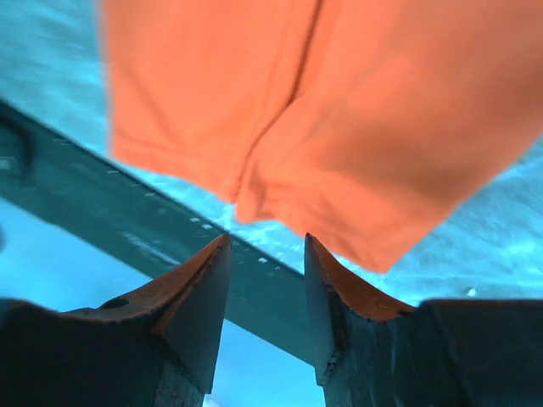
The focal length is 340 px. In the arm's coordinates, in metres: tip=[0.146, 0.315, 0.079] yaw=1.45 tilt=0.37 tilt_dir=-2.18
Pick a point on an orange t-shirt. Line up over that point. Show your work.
Orange t-shirt: pixel (348, 120)
Going straight down, the gripper lands at: (306, 165)
Offset right in the image: about 0.021 m
Offset up in the image: about 0.030 m
Image right, in the arm's axes = (cos(yaw), sin(yaw)) = (cos(1.45), sin(1.45)) = (0.121, 0.993)
Image up, in the arm's axes = (-sin(yaw), cos(yaw)) = (-0.993, 0.121)
Move = offset right * image right + offset up * image up = 0.021 * (0.121, 0.993) + 0.030 * (-0.993, 0.121) = (-0.027, 0.024) m
Target = tip + move = (0.146, 0.315) + (-0.027, 0.024) = (0.119, 0.339) m
Distance to move = sqrt((-0.027)^2 + 0.024^2) = 0.036 m
Lined up already (within 0.02 m)? 0.036 >= 0.02, so no
